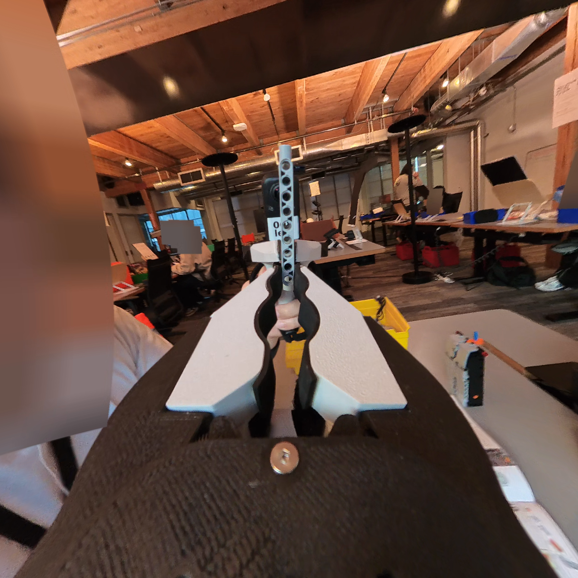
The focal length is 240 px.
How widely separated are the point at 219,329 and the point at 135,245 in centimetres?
430.2

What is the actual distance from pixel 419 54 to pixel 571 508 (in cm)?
620.0

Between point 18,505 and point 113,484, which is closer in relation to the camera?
point 113,484

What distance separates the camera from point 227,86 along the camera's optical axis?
2.43 m

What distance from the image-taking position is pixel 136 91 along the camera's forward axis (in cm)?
249.2

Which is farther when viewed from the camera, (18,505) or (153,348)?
(153,348)

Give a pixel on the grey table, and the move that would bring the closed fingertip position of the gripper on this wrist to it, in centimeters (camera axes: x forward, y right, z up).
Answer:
(516,422), offset (23.3, 36.3, -22.6)

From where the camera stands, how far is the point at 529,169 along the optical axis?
486.0cm

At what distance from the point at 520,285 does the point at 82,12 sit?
200.42 inches

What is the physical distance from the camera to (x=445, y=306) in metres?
2.43

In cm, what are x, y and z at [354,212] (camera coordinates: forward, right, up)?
(210.4, 56.6, 66.5)

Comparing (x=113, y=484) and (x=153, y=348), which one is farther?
(x=153, y=348)

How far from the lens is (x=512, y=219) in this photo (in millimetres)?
2162

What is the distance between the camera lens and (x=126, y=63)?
241.6cm

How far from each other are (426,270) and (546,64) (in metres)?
4.50

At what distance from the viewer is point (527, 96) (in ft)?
15.37

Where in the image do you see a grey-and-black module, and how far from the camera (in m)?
(466, 372), 0.413 m

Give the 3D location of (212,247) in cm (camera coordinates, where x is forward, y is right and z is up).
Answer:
(385.5, -121.3, 66.8)

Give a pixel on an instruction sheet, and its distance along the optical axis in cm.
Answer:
(531, 516), 27.1 cm

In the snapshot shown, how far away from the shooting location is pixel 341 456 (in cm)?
5.0
